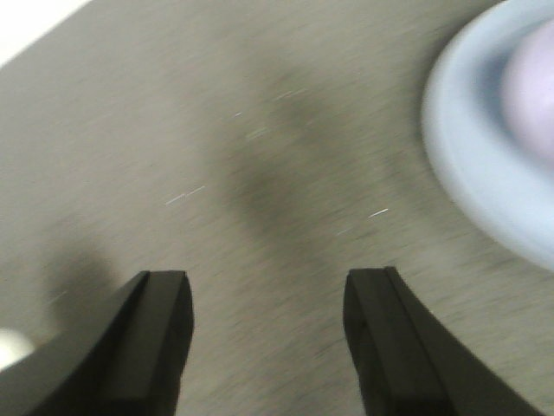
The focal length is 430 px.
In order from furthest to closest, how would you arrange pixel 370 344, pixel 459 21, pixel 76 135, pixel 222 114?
pixel 76 135 → pixel 222 114 → pixel 459 21 → pixel 370 344

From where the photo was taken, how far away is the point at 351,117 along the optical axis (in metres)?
0.373

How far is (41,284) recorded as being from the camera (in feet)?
1.469

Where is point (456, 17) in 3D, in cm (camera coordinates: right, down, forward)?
(16.0, -14.8, 36.5)

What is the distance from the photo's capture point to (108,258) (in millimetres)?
427

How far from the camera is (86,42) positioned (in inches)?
20.53

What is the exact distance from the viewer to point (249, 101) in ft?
1.366

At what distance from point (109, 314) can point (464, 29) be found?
14.65 inches

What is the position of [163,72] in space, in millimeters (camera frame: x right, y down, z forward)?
(-114, -131, 466)

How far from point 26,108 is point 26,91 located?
0.025 meters

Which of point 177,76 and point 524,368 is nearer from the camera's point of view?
point 524,368

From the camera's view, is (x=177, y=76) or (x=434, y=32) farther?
(x=177, y=76)

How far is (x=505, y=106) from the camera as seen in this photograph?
32.5 cm

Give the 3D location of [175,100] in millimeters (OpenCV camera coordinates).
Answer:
(-97, -97, 451)

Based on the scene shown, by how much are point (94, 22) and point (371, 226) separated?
42.0cm

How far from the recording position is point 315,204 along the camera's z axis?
0.364 m

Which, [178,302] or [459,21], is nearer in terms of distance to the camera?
[178,302]

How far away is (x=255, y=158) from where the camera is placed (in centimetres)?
39.7

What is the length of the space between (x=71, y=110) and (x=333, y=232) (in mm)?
345

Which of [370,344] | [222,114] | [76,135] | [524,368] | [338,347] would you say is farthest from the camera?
[76,135]

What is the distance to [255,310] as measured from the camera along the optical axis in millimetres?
357

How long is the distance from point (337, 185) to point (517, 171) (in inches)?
5.16

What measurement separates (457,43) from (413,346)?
0.310 metres
